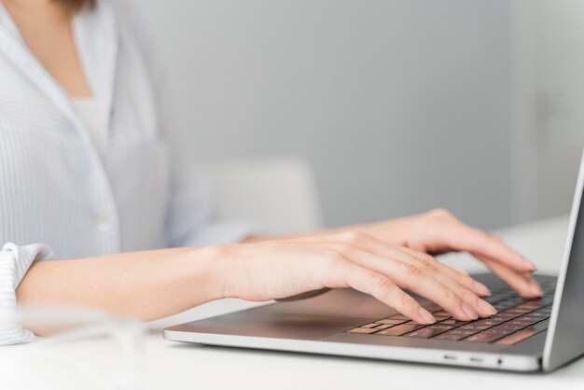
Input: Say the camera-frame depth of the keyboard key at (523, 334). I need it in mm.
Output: 717 mm
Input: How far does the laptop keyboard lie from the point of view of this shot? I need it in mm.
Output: 732 mm
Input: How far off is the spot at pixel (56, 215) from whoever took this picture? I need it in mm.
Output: 1018 mm
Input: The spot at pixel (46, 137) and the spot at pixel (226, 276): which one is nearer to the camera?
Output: the spot at pixel (226, 276)
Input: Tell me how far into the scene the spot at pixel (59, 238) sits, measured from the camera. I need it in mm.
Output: 1026 mm
